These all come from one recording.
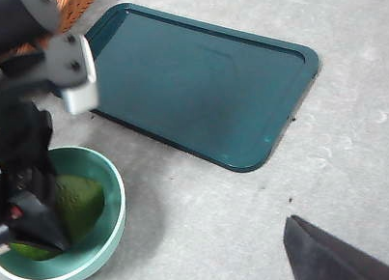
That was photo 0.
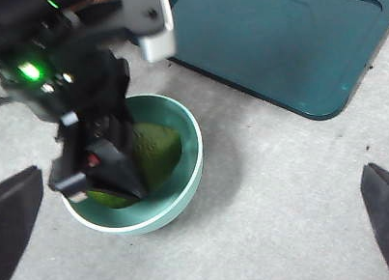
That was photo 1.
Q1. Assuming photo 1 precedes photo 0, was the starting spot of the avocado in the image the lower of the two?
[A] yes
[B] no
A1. [B] no

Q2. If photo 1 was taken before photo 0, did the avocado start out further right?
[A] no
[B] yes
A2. [B] yes

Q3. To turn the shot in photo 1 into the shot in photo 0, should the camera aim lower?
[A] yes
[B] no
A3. [B] no

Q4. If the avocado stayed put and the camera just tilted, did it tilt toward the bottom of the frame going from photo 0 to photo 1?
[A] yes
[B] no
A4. [A] yes

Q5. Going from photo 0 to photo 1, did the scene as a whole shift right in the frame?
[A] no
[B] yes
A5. [B] yes

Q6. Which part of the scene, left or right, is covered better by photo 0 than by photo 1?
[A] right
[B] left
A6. [A] right

